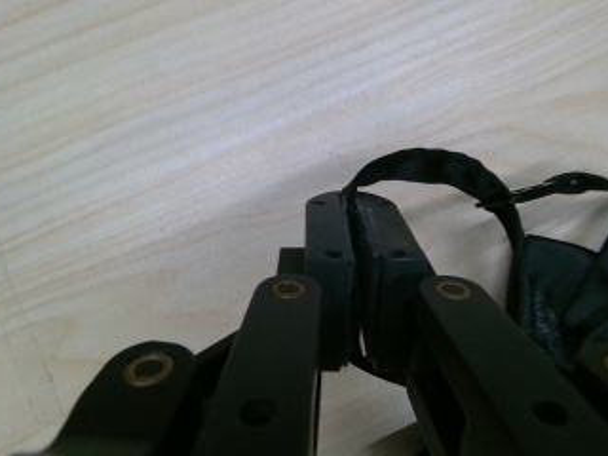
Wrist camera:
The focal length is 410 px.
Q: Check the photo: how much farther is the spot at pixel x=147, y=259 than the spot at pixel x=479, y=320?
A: 0.078 m
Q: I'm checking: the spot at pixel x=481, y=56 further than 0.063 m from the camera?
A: Yes
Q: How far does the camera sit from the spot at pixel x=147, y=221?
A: 0.146 m
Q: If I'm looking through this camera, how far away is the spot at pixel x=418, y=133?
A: 0.145 m
